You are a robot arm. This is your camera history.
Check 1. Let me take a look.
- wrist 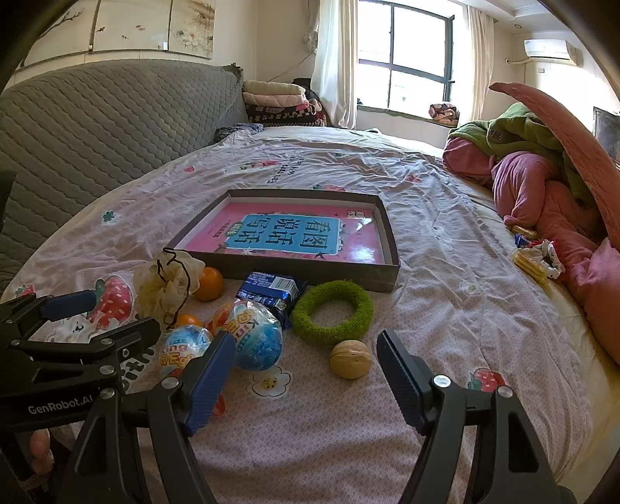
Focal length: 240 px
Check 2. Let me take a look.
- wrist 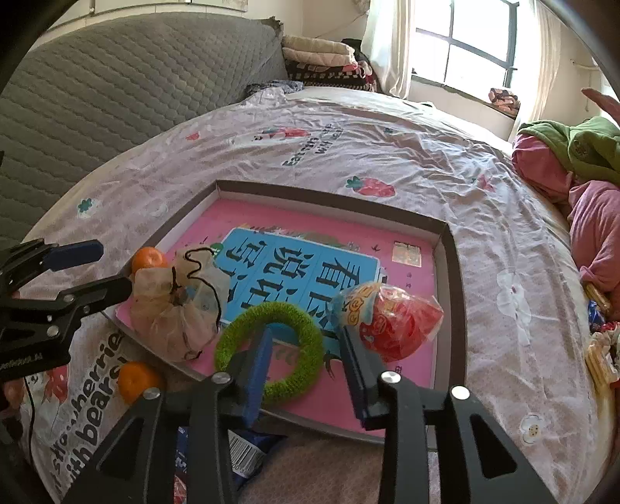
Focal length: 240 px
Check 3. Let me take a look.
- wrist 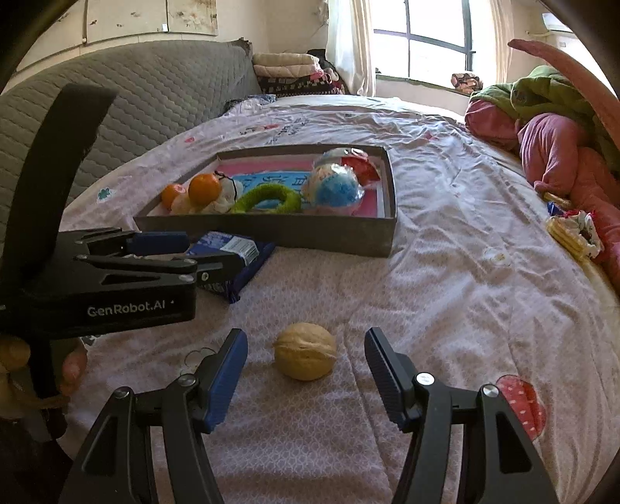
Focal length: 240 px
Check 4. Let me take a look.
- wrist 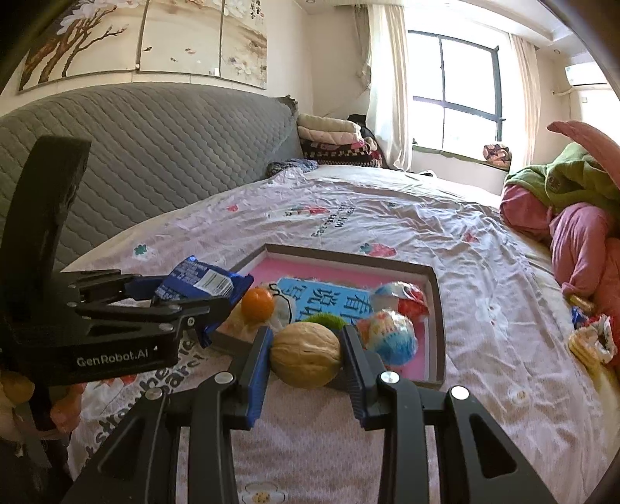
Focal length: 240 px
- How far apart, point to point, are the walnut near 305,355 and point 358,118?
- 2.814m
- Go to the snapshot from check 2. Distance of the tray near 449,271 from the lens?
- 0.201m
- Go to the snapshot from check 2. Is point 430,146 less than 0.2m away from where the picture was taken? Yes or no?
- no
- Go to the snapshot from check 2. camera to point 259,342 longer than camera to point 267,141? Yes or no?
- no
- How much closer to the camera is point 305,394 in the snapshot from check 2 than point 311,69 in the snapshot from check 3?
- 1.189m
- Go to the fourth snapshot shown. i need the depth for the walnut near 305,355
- 0.096m
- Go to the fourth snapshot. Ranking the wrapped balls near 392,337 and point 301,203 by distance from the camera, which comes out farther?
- point 301,203
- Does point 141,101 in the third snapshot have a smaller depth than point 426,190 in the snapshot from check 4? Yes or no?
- yes
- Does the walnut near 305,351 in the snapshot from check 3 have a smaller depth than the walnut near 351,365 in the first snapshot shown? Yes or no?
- yes
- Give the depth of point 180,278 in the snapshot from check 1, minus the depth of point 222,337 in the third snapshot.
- 0.054m
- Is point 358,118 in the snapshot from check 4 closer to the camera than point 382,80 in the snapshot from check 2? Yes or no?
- no
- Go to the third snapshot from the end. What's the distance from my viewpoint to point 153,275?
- 0.157m
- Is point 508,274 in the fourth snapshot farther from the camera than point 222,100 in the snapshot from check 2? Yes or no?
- no
